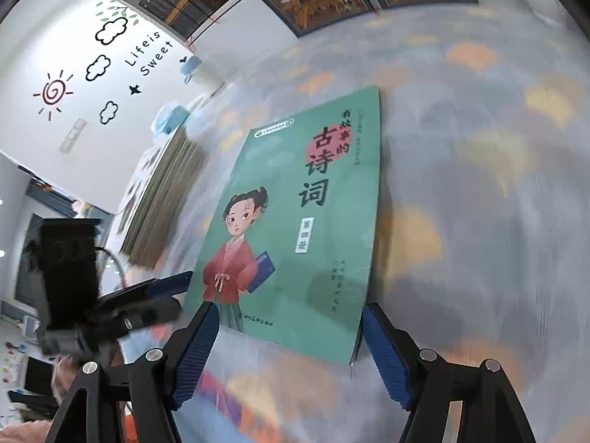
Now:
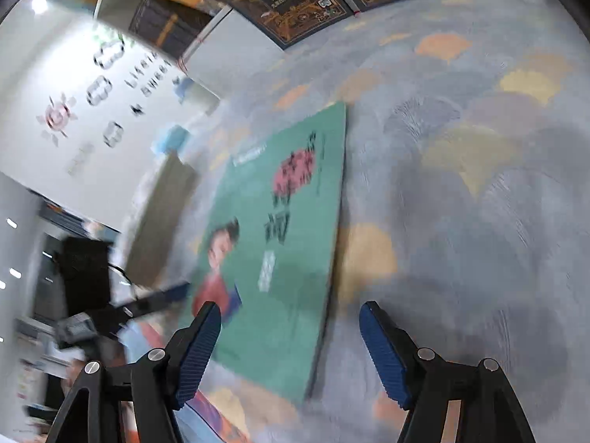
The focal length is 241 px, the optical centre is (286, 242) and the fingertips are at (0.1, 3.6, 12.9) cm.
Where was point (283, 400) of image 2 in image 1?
[323, 379]
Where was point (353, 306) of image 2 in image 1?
[399, 279]
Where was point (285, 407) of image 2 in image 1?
[325, 387]
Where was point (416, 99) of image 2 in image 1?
[448, 101]
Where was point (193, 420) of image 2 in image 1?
[208, 410]
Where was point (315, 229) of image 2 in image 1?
[357, 197]
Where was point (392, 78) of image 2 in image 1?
[423, 78]
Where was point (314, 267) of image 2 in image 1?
[356, 236]
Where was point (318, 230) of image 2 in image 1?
[360, 198]
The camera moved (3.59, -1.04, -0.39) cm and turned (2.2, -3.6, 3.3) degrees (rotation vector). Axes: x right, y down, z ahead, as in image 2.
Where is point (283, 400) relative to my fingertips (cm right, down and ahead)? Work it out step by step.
In image 1: (323, 379)
Lens distortion: too large to triangulate
Depth by eye: about 12.5 cm
Right of the camera: about -0.2 cm
Down from the camera: about 9.6 cm
Offset = (right, down, depth) - fingertips = (-0.2, 9.6, 12.5) - (0.1, 3.6, 12.9) = (-0.3, 6.0, -0.4) cm
Between the fingers? no
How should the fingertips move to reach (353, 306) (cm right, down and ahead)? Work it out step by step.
In image 1: (399, 279)
Lens distortion: too large to triangulate
Depth by eye: about 12.2 cm
Right of the camera: about 3.6 cm
Down from the camera: about 3.4 cm
Offset = (right, down, depth) - fingertips = (3.6, 3.4, 12.2) - (0.1, 3.6, 12.9) = (3.5, -0.2, -0.7) cm
Between the fingers? maybe
